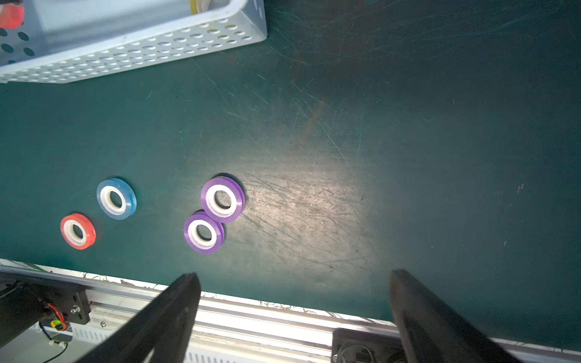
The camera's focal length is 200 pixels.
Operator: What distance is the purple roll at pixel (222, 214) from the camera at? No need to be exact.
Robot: From the viewpoint of this photo, the purple roll at pixel (222, 214) is 0.25 m away.
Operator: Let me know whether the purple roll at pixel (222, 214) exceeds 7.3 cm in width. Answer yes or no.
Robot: No
